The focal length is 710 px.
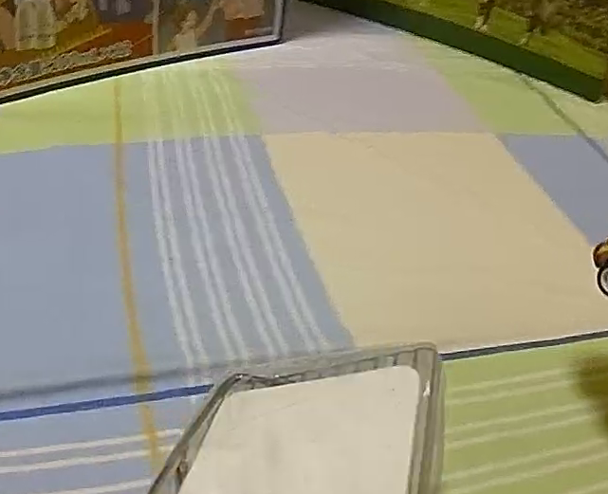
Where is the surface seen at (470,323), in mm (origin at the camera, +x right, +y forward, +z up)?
(66, 274, -29)

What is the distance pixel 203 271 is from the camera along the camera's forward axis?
0.916ft

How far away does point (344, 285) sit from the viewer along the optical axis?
28.2cm

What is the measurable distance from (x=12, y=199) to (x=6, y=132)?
0.235 feet

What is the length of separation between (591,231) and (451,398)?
16.0 cm

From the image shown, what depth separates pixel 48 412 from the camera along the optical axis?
0.211m

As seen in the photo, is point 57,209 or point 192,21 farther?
point 192,21

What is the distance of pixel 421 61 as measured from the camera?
20.17 inches

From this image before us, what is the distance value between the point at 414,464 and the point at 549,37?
1.496 ft

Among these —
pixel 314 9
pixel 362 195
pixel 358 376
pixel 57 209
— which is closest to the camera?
pixel 358 376

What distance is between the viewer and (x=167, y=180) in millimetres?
333

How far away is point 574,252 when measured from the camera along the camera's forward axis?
32.9cm

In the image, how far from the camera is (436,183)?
36.1cm

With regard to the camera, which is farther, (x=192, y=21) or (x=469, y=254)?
(x=192, y=21)

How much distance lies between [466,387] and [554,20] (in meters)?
0.359

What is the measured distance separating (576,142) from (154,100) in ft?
0.869

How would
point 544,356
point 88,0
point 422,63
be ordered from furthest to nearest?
point 422,63
point 88,0
point 544,356

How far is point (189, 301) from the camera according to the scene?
26.4 centimetres

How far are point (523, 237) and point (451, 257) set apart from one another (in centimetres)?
4.7

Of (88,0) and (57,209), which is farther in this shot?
(88,0)

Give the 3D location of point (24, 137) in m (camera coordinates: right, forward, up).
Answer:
(-0.146, 0.354, 0.062)

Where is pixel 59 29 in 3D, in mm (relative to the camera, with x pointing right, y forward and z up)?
(-140, 386, 131)

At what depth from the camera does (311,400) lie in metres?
0.147
